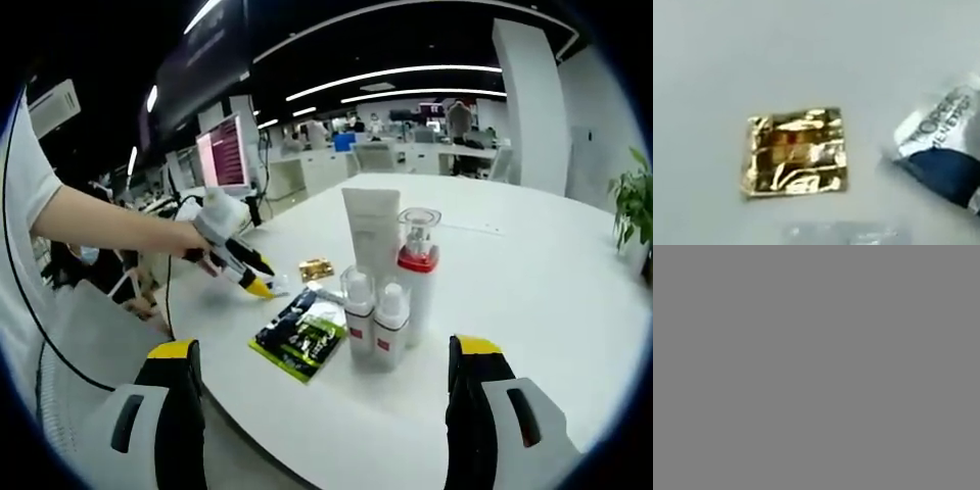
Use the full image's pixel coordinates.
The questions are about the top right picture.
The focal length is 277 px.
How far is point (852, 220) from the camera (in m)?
0.146
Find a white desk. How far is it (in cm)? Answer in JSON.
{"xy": [653, 85], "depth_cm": 22.2}
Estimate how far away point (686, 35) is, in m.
0.270
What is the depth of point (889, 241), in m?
0.139
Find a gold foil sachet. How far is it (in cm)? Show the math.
Position in the image: (796, 151)
Endpoints: (746, 158), (845, 148)
Apparent size = √((845 − 746)² + (158 − 148)²) = 100 px
Actual size ≈ 6.3 cm
Depth = focal length × actual size / apparent size = 277 × 6.3 / 100 = 17.5 cm
